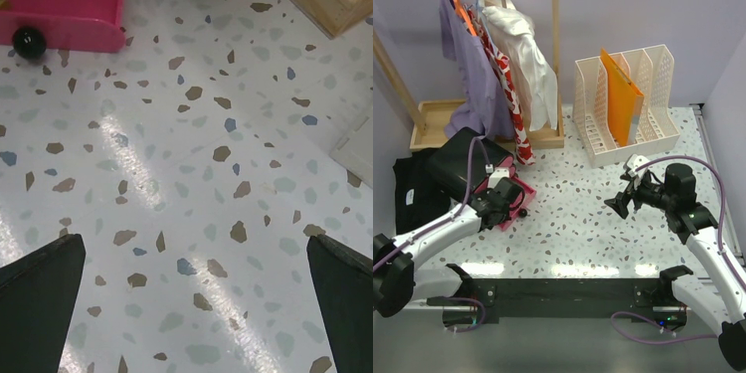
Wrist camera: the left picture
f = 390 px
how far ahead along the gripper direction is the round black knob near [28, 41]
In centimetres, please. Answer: ~26.0 cm.
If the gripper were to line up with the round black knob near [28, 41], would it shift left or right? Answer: Left.
